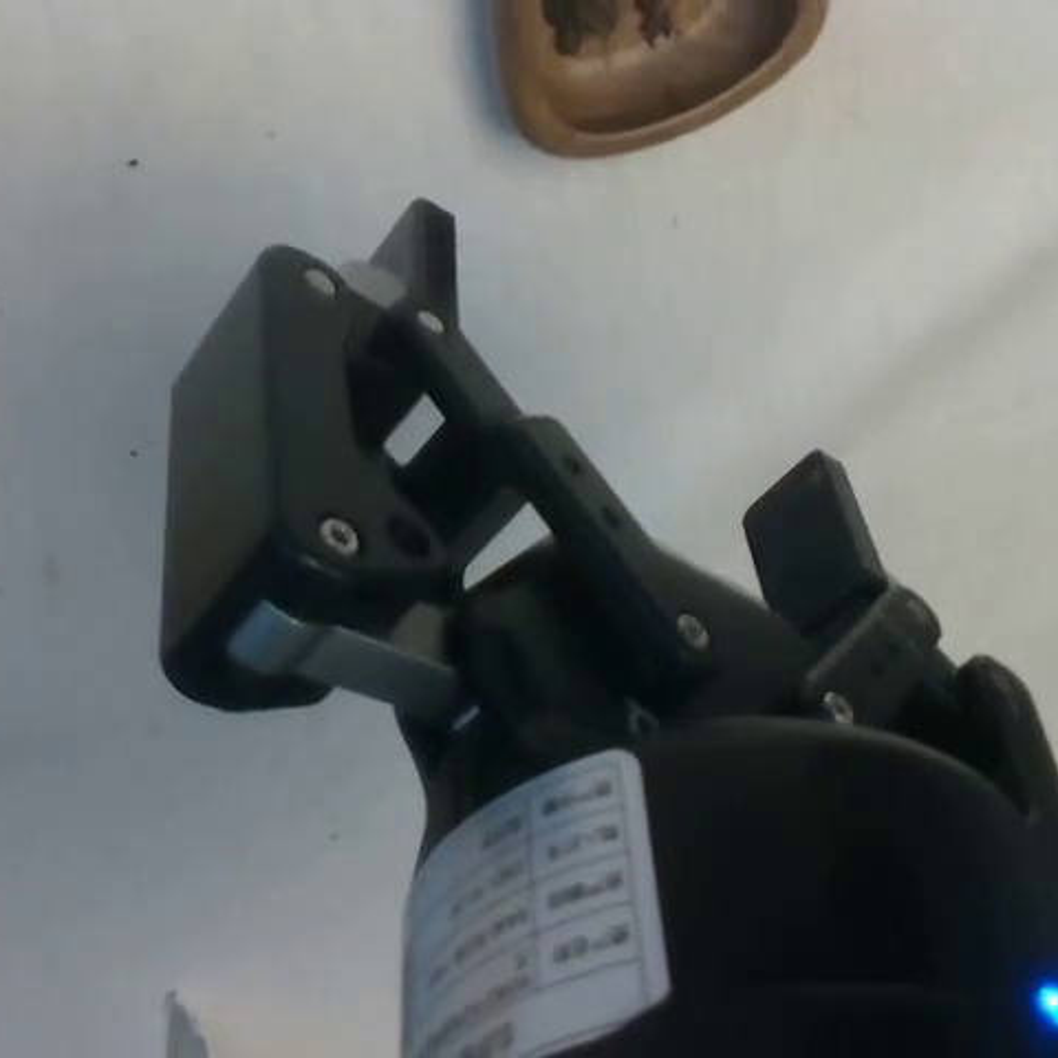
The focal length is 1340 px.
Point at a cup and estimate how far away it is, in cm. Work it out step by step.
Pixel: (660, 65)
Edge pixels: (501, 79), (776, 79)
Size in the image = 776 − 501 = 275 px
Actual size ≈ 6.5 cm
Depth = focal length × actual size / size in the image = 1340 × 6.5 / 275 = 31.7 cm
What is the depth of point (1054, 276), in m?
0.386
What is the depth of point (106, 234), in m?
0.330
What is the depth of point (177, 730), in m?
0.441
